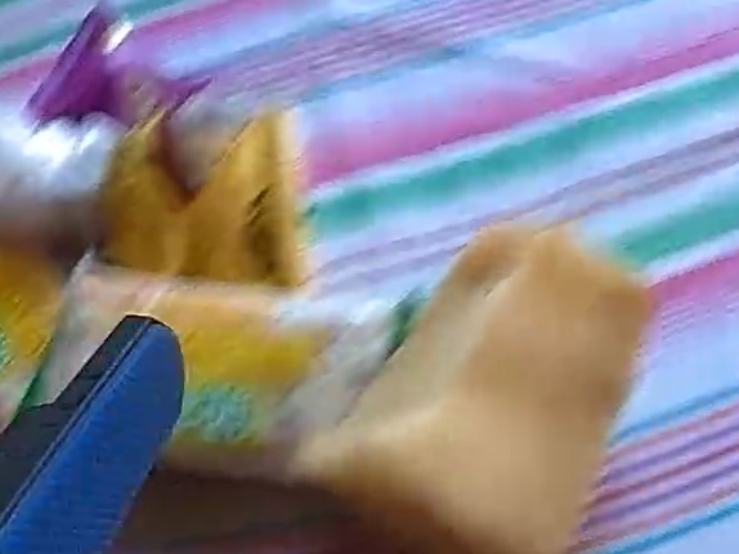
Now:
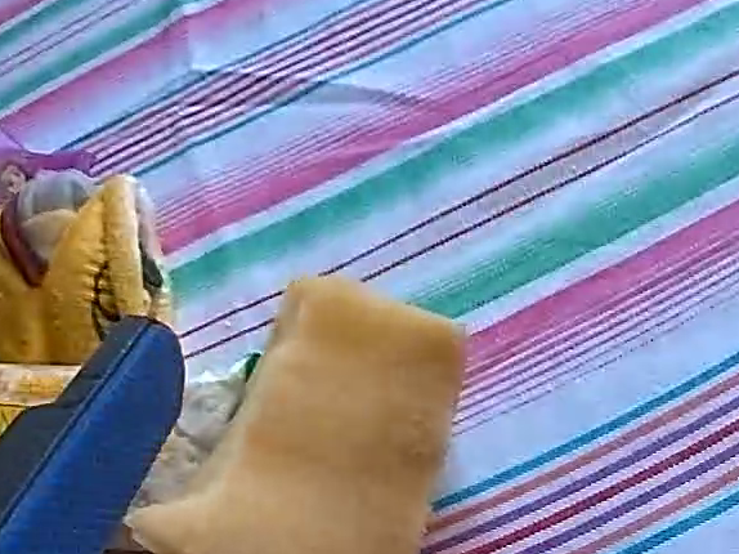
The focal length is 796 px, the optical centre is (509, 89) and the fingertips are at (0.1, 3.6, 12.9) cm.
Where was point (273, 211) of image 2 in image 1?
[419, 160]
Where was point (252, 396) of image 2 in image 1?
[431, 329]
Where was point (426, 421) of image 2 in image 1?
[612, 364]
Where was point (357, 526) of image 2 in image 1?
[548, 451]
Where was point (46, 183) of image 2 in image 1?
[204, 105]
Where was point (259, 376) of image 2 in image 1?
[444, 312]
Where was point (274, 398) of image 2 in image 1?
[489, 326]
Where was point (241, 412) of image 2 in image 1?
[412, 346]
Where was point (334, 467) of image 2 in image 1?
[534, 395]
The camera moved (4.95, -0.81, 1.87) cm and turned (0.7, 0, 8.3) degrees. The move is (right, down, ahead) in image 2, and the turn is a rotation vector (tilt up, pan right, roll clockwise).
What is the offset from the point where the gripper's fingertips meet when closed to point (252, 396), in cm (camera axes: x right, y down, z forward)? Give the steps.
In image 1: (431, 329)
Lens distortion: too large to triangulate
Depth ≈ 14.1 cm
Right of the camera ≈ -5.0 cm
Down from the camera ≈ 6.0 cm
Offset = (right, down, depth) - fingertips = (-5.0, 6.0, 14.1) - (0.1, 3.6, 12.9) = (-5.1, 2.4, 1.2) cm
Between the fingers? no
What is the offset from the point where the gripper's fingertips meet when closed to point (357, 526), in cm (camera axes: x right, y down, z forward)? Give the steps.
In image 1: (548, 451)
Lens distortion: too large to triangulate
Depth ≈ 13.4 cm
Right of the camera ≈ -2.9 cm
Down from the camera ≈ 8.4 cm
Offset = (right, down, depth) - fingertips = (-2.9, 8.4, 13.4) - (0.1, 3.6, 12.9) = (-3.0, 4.8, 0.5) cm
Between the fingers? no
